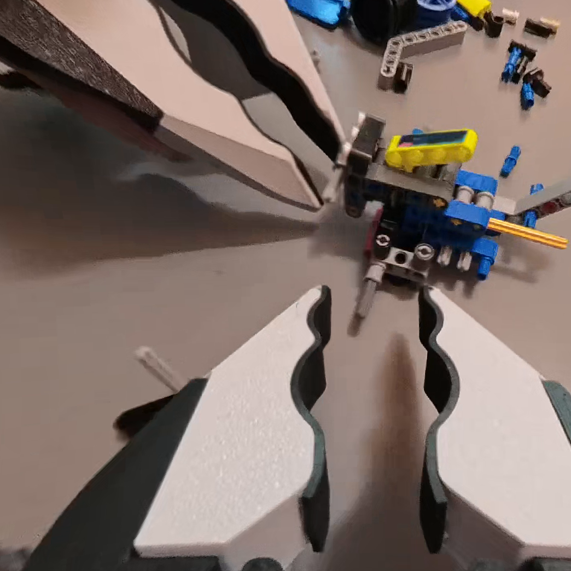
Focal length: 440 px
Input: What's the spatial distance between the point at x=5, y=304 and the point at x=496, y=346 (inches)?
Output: ~7.2 inches
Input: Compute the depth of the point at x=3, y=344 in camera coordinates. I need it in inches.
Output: ~7.4 inches
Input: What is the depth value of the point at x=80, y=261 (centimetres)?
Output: ~20.3 centimetres
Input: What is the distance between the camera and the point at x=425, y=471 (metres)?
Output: ~0.070 metres
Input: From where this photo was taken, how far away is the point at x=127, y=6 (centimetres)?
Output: ~15.3 centimetres
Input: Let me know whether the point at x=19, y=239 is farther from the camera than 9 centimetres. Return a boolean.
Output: True
